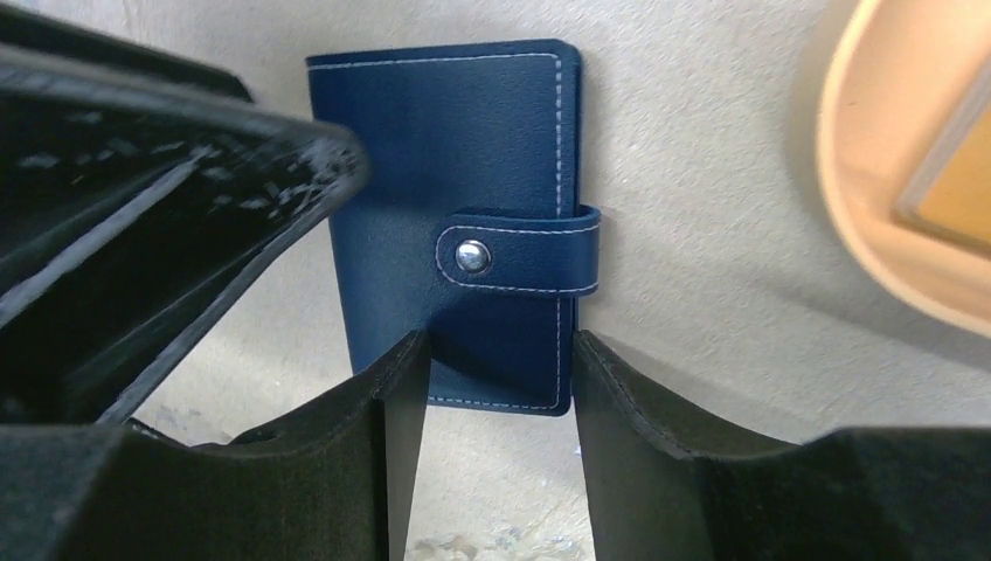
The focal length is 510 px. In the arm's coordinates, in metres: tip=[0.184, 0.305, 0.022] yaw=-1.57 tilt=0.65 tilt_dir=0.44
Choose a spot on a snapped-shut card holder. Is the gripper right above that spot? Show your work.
Snapped-shut card holder: at (468, 153)
Spot straight below the gripper: (499, 340)
Gap right in the image ≈ -0.007 m
Gap up in the image ≈ 0.054 m
Image right, in the arm's axes = (cos(yaw), sin(yaw)) = (cos(-1.57), sin(-1.57)) = (0.001, -1.000)
Image up, in the arm's axes = (-sin(yaw), cos(yaw)) = (1.000, 0.001)
Move = gap right · image right + gap up · image up = -0.007 · (0.001, -1.000) + 0.054 · (1.000, 0.001) = (0.054, 0.007) m
Goal = tip + move = (0.184, 0.305) + (0.054, 0.007) = (0.238, 0.312) m
Distance to move = √(0.054² + 0.007²) = 0.054 m
Lined up (within 0.02 m)? 0.054 ≥ 0.02, so no
